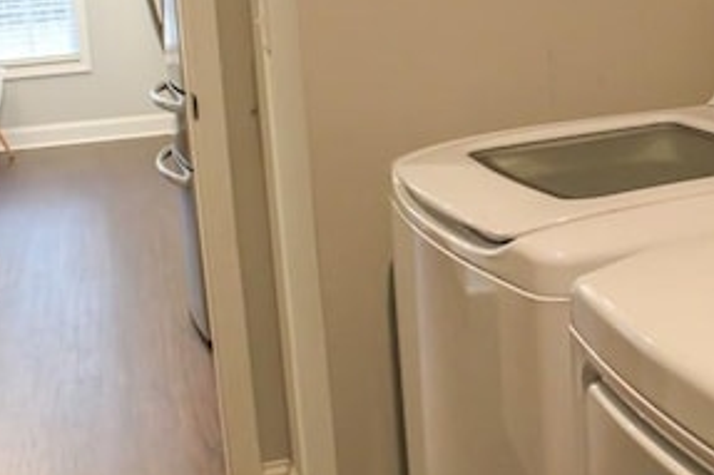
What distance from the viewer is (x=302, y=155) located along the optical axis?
1982 millimetres

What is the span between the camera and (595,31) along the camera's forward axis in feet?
6.22

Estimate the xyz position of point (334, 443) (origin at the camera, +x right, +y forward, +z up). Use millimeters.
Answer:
(-33, 2038, -340)

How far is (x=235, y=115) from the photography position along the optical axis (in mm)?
2707

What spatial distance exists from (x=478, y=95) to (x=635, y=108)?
0.91ft

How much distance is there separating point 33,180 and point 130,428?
12.9ft

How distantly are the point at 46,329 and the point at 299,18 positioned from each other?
2.84 m

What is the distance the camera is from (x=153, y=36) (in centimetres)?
810

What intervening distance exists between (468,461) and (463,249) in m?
0.27

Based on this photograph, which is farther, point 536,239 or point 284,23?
point 284,23

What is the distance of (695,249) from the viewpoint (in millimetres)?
1119

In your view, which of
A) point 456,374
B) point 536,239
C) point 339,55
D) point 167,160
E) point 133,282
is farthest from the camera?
point 133,282

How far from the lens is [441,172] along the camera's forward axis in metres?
1.57

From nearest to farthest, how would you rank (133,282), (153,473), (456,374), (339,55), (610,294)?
(610,294), (456,374), (339,55), (153,473), (133,282)

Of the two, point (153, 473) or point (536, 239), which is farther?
point (153, 473)

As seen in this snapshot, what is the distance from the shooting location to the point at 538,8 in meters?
1.87

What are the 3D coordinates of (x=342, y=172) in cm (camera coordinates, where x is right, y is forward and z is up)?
(-2, 189, 10)

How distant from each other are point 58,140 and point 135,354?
4.46 meters

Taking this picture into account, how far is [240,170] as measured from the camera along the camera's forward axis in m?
2.74

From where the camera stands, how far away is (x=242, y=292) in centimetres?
279

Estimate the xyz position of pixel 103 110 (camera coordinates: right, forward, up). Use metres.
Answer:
(-1.67, 8.22, 0.85)

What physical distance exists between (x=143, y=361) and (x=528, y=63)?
239 centimetres

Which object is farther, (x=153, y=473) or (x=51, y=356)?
(x=51, y=356)
